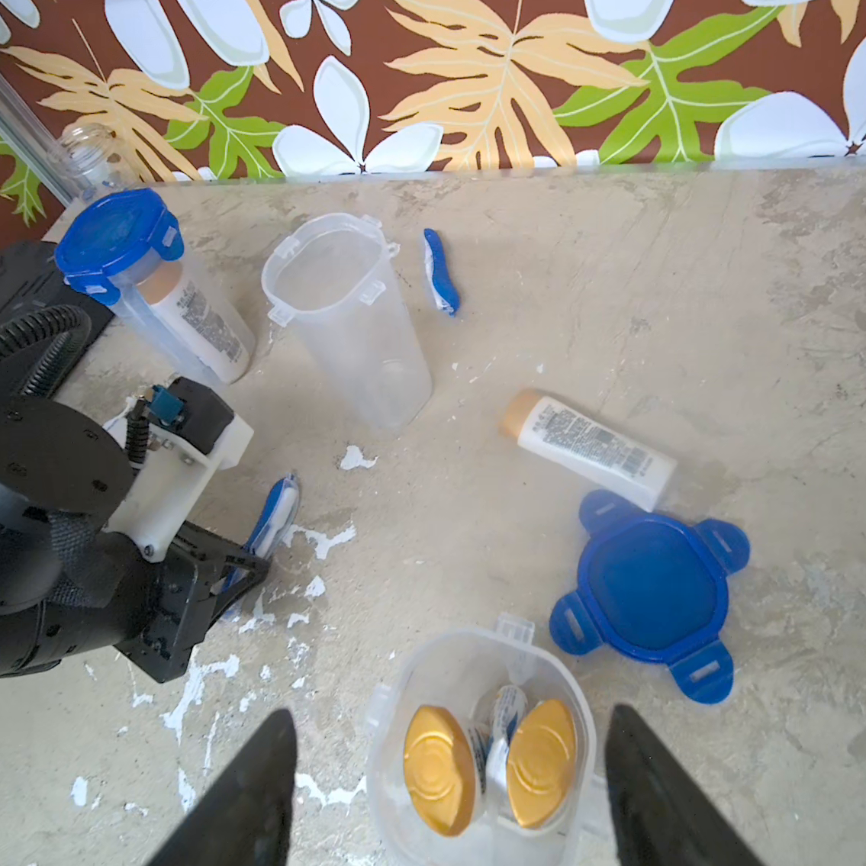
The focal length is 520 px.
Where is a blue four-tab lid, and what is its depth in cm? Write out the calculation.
Pixel: (126, 226)
Edges: (65, 279), (166, 208)
Size in the image = √((166 − 65)² + (279 − 208)²) = 123 px
True size ≈ 8.4 cm
Distance = focal length × true size / size in the image = 520 × 8.4 / 123 = 35.5 cm
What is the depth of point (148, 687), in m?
0.364
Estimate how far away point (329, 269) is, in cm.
35.4
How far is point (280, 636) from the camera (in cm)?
35.9
